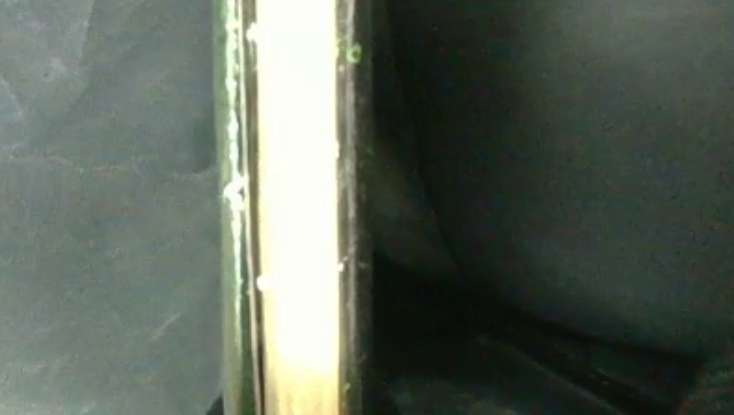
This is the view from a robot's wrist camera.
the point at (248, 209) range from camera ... 3.0 inches
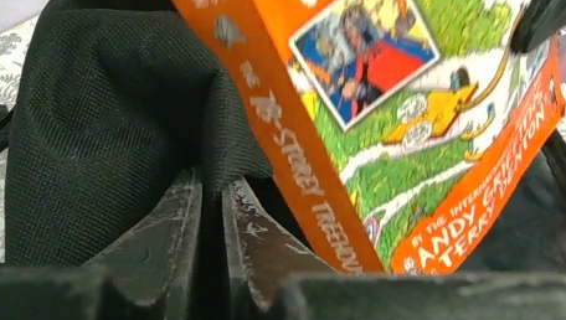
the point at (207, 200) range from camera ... 4.7 inches
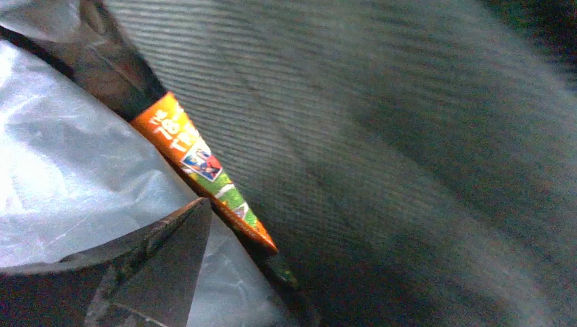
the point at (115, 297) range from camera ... 2.7 inches
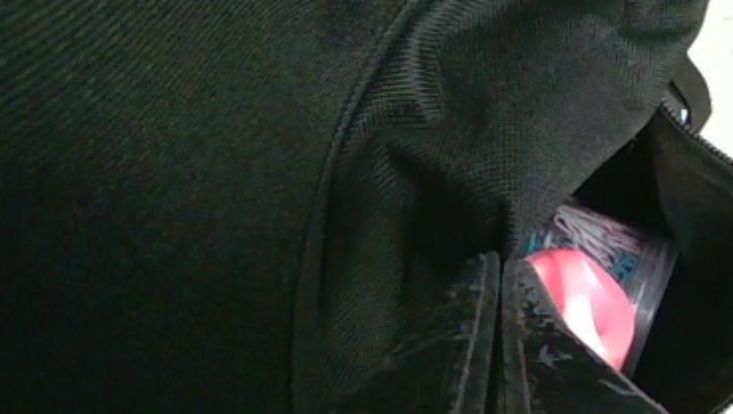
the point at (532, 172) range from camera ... 6.3 inches
